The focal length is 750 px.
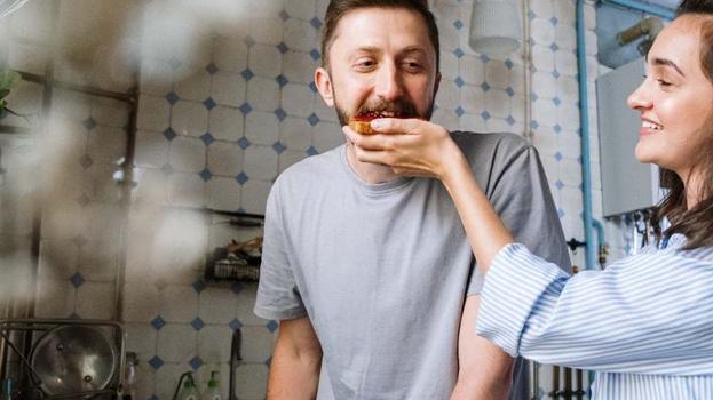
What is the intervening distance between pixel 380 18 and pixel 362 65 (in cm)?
9

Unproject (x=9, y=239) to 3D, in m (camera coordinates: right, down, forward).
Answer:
(-1.38, 0.16, 3.10)

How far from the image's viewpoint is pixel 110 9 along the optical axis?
343 cm

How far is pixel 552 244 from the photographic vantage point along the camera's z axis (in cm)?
127

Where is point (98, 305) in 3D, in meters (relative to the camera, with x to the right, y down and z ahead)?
(-1.08, 0.44, 3.23)

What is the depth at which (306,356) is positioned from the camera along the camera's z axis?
61.4 inches

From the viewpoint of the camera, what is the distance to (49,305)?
3.16 metres

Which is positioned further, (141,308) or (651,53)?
(141,308)

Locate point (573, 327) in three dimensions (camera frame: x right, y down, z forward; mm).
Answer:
(286, 168, 967)

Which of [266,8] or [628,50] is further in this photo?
[628,50]

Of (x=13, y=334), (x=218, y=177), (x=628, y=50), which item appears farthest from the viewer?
(x=628, y=50)

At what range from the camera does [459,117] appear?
164 inches

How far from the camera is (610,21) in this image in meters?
4.75

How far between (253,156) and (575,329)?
2.80 m

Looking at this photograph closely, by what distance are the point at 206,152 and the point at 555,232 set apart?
2.50 m

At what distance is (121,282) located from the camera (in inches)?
125

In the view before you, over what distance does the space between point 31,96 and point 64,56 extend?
0.23 m

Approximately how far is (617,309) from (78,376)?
1.95 m

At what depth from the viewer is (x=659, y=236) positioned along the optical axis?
3.89ft

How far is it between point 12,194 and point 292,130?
1.27 metres

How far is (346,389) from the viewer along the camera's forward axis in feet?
4.30

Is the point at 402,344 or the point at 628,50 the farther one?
the point at 628,50

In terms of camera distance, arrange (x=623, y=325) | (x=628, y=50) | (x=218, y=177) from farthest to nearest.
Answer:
(x=628, y=50) → (x=218, y=177) → (x=623, y=325)
